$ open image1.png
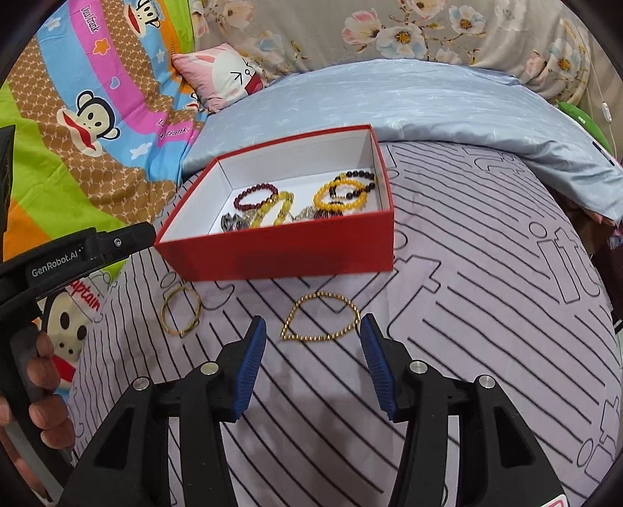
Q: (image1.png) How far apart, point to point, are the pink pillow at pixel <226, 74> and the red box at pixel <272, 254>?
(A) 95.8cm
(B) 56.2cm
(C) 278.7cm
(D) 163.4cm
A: A
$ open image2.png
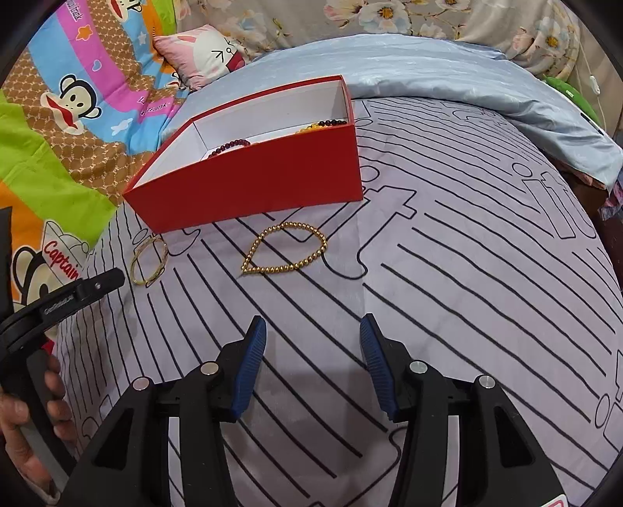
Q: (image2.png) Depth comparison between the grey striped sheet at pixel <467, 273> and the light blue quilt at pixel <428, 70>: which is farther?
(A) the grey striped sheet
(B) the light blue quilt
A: B
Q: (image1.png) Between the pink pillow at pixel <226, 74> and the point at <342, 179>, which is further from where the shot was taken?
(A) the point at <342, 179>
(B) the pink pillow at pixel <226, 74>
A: B
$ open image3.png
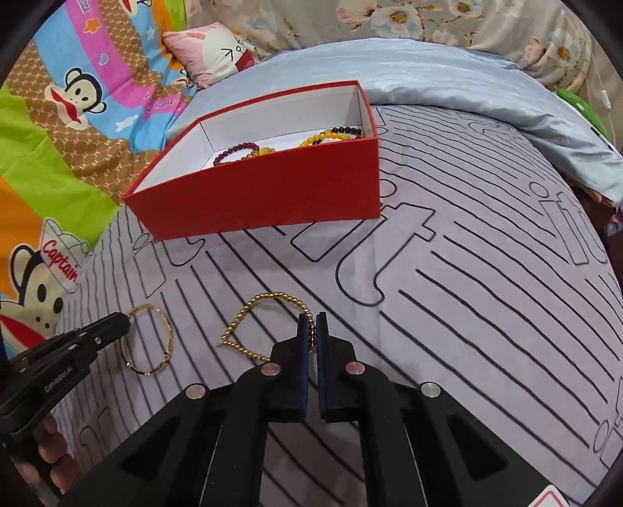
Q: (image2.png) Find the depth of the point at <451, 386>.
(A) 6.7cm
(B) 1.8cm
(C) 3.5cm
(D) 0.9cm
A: A
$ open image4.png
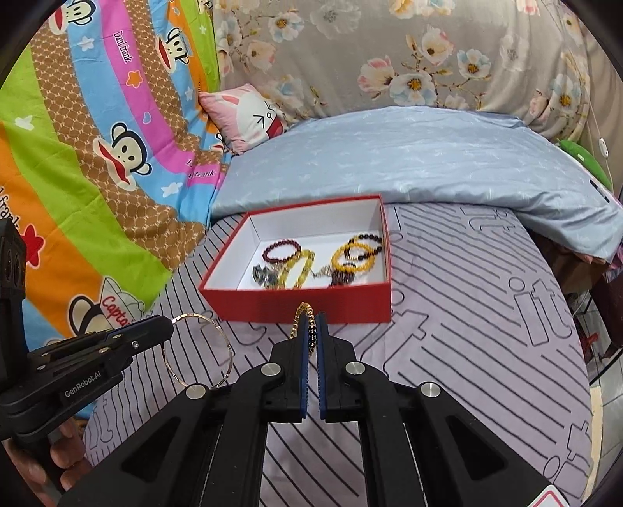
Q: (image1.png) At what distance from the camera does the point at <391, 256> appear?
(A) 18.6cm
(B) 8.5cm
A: A
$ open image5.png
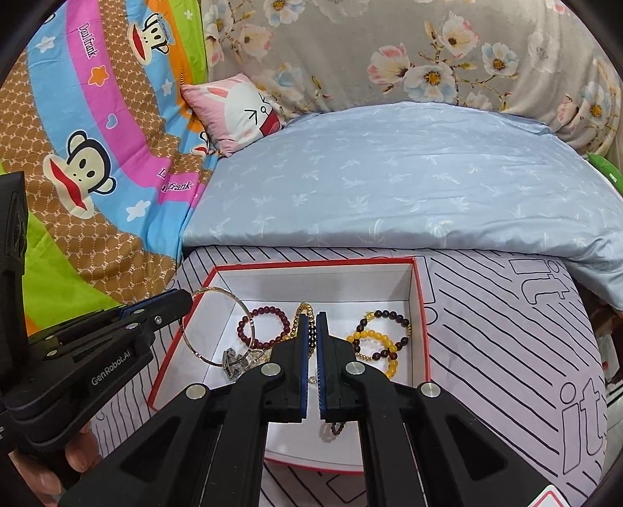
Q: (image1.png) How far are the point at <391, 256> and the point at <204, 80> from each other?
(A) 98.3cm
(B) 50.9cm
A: A
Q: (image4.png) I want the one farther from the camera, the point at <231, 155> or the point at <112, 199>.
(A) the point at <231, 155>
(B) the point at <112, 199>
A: A
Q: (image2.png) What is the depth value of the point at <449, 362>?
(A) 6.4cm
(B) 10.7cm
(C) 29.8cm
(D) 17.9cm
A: B
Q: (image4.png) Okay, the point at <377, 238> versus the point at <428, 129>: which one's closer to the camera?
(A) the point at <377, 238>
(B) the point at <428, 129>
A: A
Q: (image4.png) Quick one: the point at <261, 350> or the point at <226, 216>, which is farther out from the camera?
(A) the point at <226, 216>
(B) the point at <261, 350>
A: A
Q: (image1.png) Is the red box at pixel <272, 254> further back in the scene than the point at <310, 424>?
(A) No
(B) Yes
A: B
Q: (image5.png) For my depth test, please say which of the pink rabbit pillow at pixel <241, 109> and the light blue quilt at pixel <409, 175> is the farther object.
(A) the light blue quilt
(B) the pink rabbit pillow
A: B
